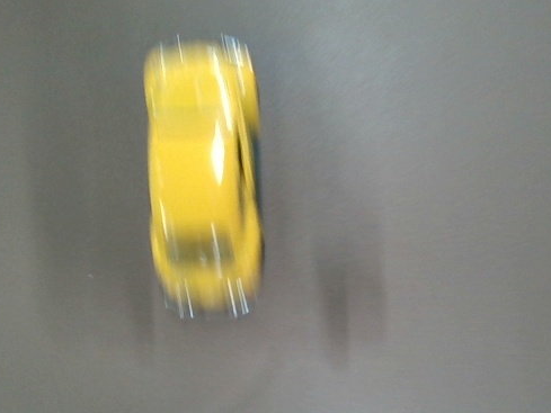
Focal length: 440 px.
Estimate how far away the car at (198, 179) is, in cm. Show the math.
True size ~ 3.5 cm
Edges: (148, 181), (255, 177)
Size in pixels = sqrt((255 - 148)**2 + (181 - 177)**2) = 107 px
Depth = focal length * true size / size in pixels = 440 * 3.5 / 107 = 14.4 cm
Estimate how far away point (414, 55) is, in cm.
20.0
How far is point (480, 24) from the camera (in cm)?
20.1
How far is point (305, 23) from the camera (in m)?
0.20
